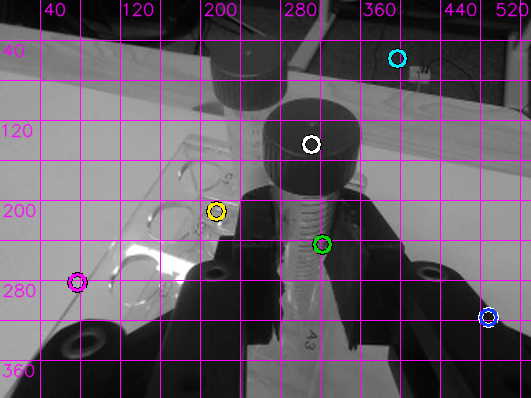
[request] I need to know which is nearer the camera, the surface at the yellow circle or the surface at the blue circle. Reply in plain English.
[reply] The surface at the blue circle is in front.
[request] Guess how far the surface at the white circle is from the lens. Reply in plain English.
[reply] It's about 6 centimeters away.
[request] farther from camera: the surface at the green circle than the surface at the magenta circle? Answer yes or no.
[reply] no
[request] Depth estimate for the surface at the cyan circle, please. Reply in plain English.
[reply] That's 136 centimeters.
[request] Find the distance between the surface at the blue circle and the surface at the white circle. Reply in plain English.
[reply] About 4 centimeters.
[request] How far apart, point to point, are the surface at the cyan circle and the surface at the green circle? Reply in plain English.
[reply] 147 centimeters or so.
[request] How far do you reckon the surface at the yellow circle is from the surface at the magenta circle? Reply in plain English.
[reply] It's about 12 centimeters.
